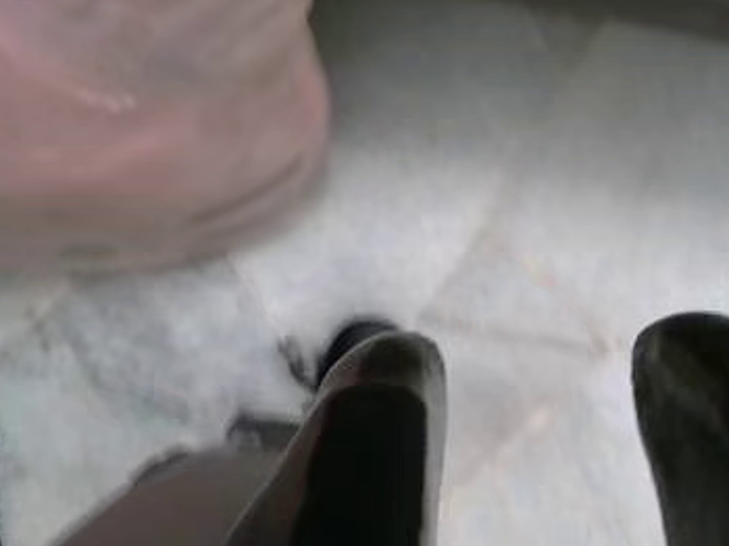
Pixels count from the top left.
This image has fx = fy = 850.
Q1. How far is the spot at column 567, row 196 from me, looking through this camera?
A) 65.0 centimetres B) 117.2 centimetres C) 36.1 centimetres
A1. A

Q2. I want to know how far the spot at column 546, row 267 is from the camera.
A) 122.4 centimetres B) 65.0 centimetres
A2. B

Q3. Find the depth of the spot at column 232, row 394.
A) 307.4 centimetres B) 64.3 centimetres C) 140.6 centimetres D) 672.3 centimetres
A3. B

